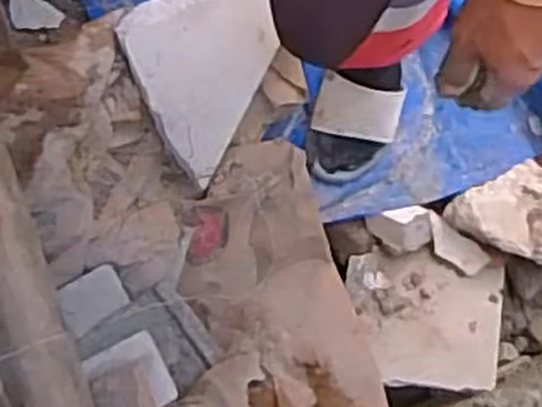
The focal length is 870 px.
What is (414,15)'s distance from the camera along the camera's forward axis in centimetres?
70.3

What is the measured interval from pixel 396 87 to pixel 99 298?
45.0 cm

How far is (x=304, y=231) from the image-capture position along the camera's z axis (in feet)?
3.563

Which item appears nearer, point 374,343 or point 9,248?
point 9,248

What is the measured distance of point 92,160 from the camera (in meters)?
1.099

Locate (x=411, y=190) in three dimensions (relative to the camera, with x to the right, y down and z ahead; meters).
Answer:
(0.186, -0.018, 1.168)

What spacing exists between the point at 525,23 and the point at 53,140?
0.662m

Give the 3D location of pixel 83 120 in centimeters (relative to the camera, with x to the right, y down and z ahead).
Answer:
(-23.0, -10.2, 106.3)

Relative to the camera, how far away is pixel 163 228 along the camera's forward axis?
43.36 inches

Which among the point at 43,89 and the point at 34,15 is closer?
the point at 43,89

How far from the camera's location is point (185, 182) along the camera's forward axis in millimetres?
1130

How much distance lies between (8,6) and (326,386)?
62.9 centimetres

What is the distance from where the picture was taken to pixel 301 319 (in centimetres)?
109.7

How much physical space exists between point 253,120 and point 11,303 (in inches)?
18.07

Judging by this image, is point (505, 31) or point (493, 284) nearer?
point (505, 31)

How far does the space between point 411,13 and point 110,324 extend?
0.508 meters

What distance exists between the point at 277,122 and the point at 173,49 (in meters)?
0.171

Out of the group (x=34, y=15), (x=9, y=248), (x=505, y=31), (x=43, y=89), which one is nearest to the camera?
(x=505, y=31)

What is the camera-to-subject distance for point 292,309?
1.105m

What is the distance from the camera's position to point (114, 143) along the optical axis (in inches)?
43.65

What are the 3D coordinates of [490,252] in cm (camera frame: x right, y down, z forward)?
(27.9, 6.1, 113.3)

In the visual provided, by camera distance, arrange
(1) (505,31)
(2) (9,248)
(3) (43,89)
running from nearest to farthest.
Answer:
(1) (505,31), (2) (9,248), (3) (43,89)

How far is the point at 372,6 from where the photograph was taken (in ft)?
2.175
